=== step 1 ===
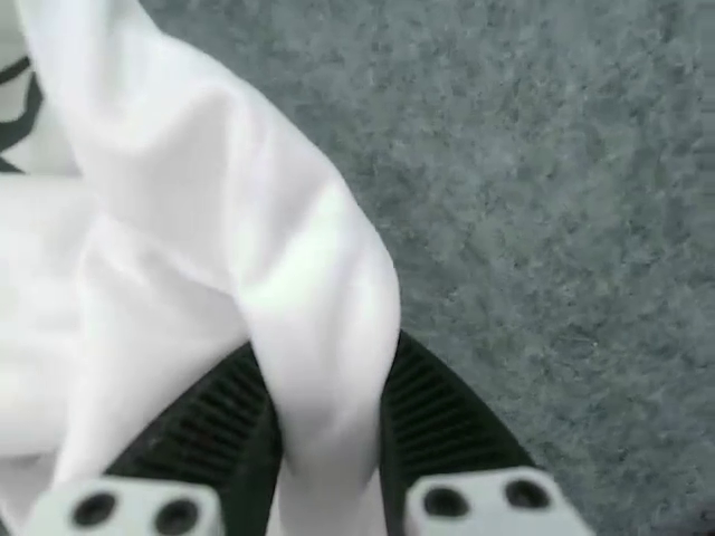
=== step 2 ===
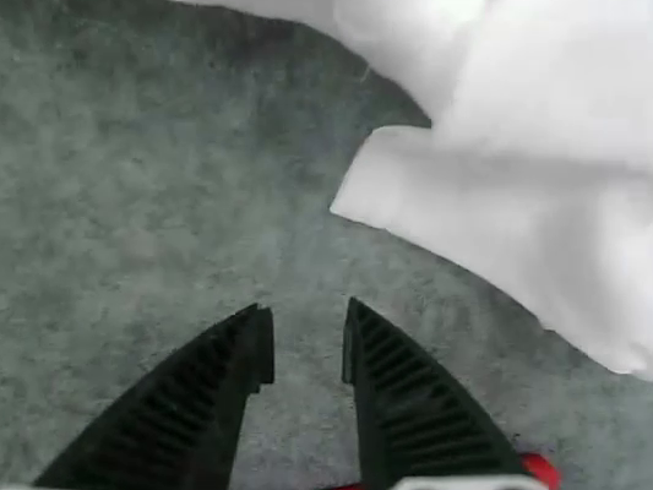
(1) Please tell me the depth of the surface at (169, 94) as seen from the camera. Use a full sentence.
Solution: From where the picture was taken, the surface at (169, 94) is about 14.7 cm away.
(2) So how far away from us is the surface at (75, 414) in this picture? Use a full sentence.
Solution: Relative to the camera, the surface at (75, 414) sits at a depth of 18.3 cm.
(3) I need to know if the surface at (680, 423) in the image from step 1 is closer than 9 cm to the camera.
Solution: nope
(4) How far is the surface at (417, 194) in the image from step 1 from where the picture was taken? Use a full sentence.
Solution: Along the camera's viewing axis, the surface at (417, 194) in the image from step 1 is 12.2 cm out.
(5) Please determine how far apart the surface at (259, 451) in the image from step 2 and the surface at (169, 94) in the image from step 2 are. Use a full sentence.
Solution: The surface at (259, 451) in the image from step 2 and the surface at (169, 94) in the image from step 2 are 12.8 cm apart.
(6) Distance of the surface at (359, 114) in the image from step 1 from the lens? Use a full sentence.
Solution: As far as I can tell, the surface at (359, 114) in the image from step 1 is 11.5 cm from the camera.
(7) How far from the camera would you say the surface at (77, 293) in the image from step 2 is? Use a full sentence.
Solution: In camera coordinates, the surface at (77, 293) in the image from step 2 has a depth of 16.5 cm.
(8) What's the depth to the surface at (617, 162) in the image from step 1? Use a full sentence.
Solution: The camera sees the surface at (617, 162) in the image from step 1 at a depth of 12.2 cm.
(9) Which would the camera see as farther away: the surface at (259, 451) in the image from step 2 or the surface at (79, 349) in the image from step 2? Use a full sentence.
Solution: Between the surface at (259, 451) in the image from step 2 and the surface at (79, 349) in the image from step 2, the more distant from the lens is the surface at (259, 451) in the image from step 2.
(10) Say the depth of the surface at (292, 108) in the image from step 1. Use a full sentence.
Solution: The surface at (292, 108) in the image from step 1 has a depth from the camera of 11.4 cm.
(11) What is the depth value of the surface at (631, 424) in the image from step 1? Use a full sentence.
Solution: The surface at (631, 424) in the image from step 1 lies at roughly 14.4 cm from the camera.
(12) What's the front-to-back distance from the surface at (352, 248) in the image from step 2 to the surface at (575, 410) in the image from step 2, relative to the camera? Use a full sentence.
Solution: The depth of the surface at (575, 410) in the image from step 2 exceeds that of the surface at (352, 248) in the image from step 2 by 4.1 cm.
